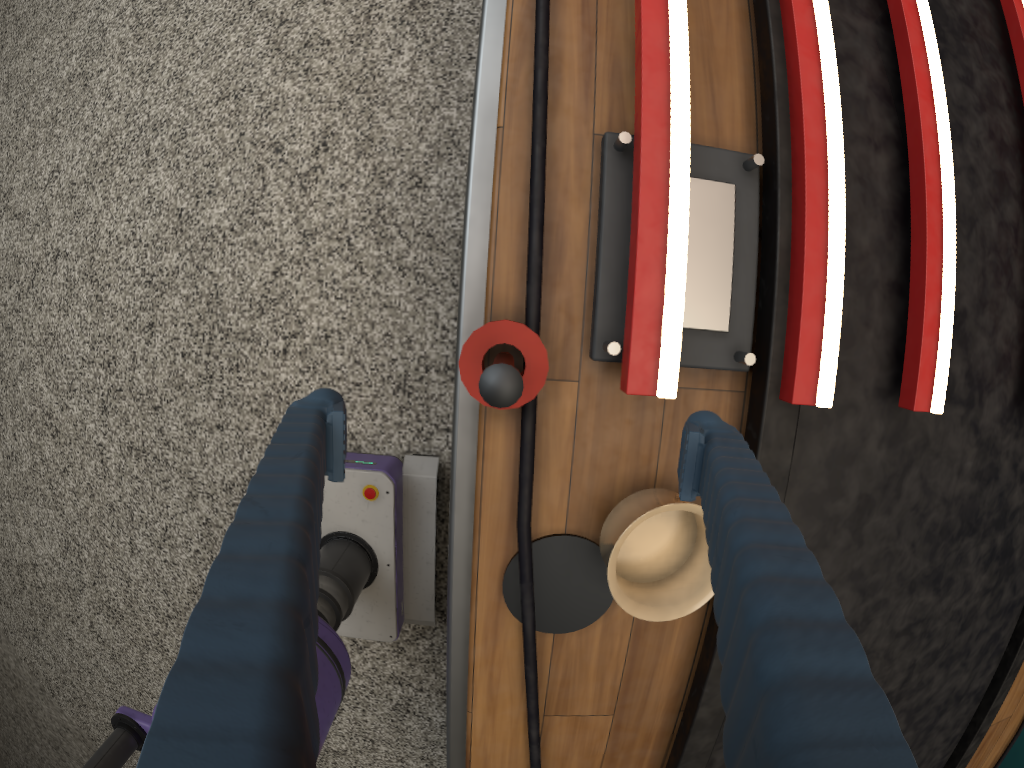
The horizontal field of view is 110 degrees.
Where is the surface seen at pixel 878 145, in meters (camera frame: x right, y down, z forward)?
(0.562, -0.366, 0.623)

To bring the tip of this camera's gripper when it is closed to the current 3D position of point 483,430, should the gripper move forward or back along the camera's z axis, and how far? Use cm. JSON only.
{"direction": "forward", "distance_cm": 40.3}

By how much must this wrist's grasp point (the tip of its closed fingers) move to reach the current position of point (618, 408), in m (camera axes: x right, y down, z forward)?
(0.141, 0.001, 0.399)

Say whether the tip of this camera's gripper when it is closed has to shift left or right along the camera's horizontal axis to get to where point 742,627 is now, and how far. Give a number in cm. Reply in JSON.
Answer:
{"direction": "right", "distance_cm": 4.8}

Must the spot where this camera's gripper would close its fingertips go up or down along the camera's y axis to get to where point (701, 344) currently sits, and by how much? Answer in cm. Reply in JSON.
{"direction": "up", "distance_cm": 8.3}

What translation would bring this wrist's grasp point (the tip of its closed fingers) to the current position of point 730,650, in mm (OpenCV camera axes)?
(49, 29, -197)

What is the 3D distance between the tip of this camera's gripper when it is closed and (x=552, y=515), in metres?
0.449

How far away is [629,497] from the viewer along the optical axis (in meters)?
0.708

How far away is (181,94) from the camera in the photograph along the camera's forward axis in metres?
1.457

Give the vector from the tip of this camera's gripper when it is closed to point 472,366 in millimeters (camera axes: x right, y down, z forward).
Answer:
(-49, -53, 341)

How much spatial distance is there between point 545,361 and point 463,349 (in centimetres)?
10.0

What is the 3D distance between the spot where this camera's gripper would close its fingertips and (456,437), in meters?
0.465

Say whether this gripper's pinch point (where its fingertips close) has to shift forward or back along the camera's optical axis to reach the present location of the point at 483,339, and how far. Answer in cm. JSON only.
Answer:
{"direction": "forward", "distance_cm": 33.7}

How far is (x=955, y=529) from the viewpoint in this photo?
711mm

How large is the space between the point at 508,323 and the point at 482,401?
0.100 m

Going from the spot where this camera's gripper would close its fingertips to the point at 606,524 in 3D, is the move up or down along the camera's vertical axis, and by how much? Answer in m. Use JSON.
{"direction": "down", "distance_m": 0.161}

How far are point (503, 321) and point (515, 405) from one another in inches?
4.07

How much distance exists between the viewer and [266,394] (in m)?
1.607

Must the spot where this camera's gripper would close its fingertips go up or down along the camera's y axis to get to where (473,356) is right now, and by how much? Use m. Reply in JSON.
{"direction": "up", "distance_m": 0.065}

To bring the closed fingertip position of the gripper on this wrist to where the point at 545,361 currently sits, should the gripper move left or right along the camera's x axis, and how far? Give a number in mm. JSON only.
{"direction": "right", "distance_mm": 39}
